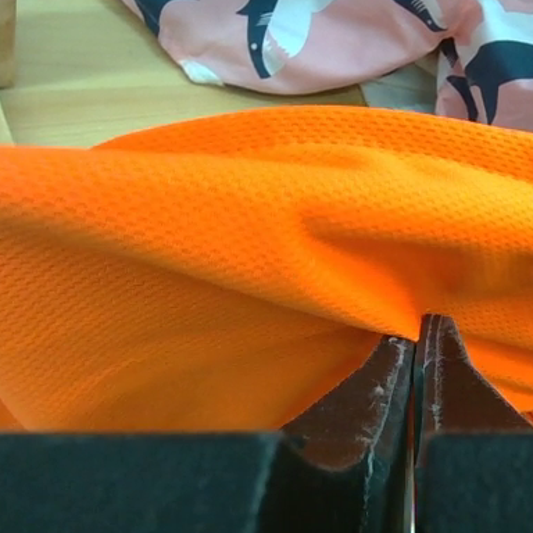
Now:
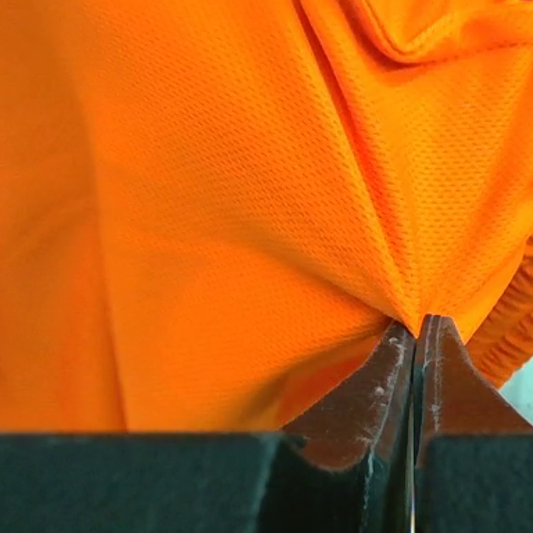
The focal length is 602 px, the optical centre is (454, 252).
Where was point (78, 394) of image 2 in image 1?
hidden
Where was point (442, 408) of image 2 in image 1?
on the gripper
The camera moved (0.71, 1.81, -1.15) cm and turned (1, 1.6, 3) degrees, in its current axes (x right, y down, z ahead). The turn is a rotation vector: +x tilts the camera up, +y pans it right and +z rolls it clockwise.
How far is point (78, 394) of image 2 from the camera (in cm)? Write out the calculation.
Same point in image 1: hidden, so can't triangulate
Depth ≈ 15.8 cm
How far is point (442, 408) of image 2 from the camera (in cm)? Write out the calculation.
Same point in image 1: it moves with the camera, so can't triangulate
Depth ≈ 8.7 cm
